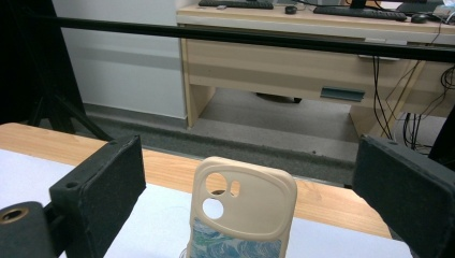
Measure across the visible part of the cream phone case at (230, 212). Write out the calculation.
Actual size ≈ 8.0 cm
Edges: (191, 206), (290, 223)
Apparent size = √((290 − 191)² + (223 − 206)²) = 100 px
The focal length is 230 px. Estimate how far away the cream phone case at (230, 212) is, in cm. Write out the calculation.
Depth = focal length × actual size / apparent size = 230 × 8.0 / 100 = 18.4 cm
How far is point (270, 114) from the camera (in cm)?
183.8
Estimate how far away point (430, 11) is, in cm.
117.1
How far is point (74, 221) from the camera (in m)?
0.058
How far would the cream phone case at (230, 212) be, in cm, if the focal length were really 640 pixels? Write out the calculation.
Depth = focal length × actual size / apparent size = 640 × 8.0 / 100 = 51.2 cm
